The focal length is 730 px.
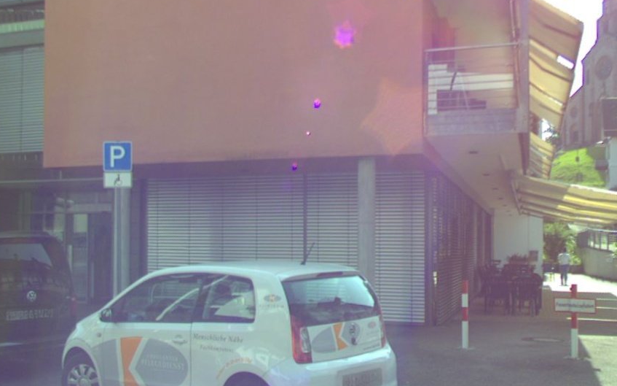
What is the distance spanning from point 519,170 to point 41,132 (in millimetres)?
11090

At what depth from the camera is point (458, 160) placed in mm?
15059

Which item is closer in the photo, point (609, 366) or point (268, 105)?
point (609, 366)

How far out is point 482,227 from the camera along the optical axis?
27.3 meters

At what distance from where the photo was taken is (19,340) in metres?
8.68

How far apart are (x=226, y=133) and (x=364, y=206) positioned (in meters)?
3.39

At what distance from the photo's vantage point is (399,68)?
11.9m

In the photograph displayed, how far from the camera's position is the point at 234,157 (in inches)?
499

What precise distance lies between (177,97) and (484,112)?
5.33 metres

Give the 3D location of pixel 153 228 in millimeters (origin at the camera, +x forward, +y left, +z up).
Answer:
(15947, 3450, -761)

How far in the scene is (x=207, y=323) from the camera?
19.5 ft

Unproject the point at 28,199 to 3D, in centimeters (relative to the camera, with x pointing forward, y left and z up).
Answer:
(1942, 766, -16)

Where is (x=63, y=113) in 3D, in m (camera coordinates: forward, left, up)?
(13.76, 4.71, 1.48)

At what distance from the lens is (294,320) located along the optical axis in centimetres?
552

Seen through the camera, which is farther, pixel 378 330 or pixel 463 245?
pixel 463 245

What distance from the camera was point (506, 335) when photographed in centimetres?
1320

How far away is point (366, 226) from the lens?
12.2 m

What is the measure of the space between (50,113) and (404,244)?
24.0 ft

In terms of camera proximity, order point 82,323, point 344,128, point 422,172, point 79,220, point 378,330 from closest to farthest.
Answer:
point 378,330 < point 82,323 < point 344,128 < point 422,172 < point 79,220

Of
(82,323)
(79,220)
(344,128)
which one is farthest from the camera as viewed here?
(79,220)

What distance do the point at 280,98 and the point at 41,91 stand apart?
7.50 metres

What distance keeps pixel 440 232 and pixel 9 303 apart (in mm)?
8913

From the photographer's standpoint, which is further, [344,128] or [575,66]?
[575,66]
